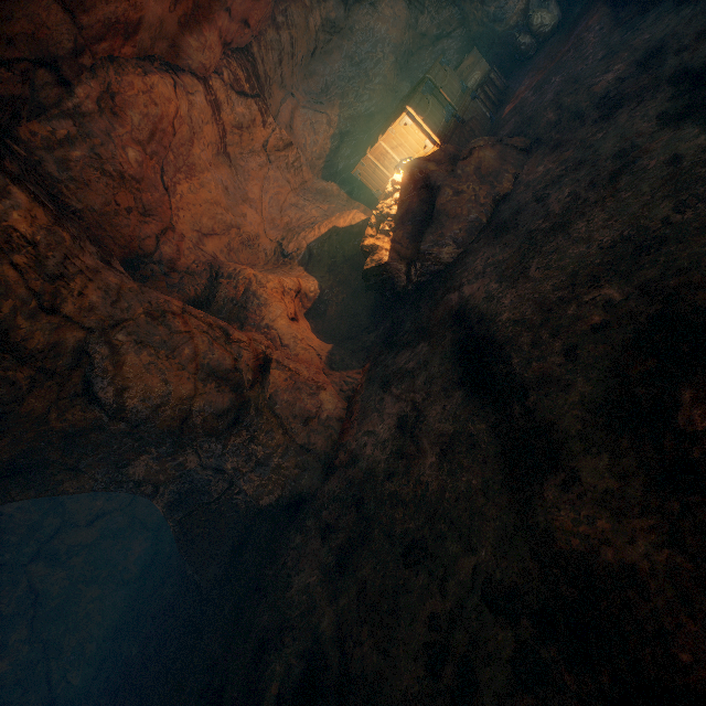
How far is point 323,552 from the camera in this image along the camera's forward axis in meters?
3.91

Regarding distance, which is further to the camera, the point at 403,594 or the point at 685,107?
the point at 685,107

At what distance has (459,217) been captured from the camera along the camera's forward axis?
5.62m

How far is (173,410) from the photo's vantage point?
14.4 ft

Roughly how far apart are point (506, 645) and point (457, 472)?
1.24 meters

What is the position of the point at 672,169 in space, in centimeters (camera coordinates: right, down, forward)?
(278, -160, 307)

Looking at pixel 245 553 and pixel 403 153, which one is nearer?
pixel 245 553

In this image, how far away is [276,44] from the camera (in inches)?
303

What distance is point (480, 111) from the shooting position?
7598 millimetres

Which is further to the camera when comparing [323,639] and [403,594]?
[323,639]

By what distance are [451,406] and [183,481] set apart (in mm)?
4794

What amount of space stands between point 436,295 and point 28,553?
11.2 meters

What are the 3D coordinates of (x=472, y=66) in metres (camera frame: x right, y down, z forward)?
(2.74, -6.55, 8.08)

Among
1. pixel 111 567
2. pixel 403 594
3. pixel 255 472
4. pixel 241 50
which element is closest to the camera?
pixel 403 594

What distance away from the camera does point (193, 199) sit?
6359 millimetres

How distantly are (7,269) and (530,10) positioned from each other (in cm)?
1123

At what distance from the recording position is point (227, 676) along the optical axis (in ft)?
12.4

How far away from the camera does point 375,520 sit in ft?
12.0

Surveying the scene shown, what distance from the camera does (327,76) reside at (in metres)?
9.14

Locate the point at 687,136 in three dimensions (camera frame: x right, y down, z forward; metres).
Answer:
(3.08, -1.99, 3.24)

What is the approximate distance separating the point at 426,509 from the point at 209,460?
3.57 meters

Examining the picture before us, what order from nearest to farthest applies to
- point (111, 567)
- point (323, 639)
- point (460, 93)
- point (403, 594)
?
point (403, 594) → point (323, 639) → point (460, 93) → point (111, 567)

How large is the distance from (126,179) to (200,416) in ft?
11.1
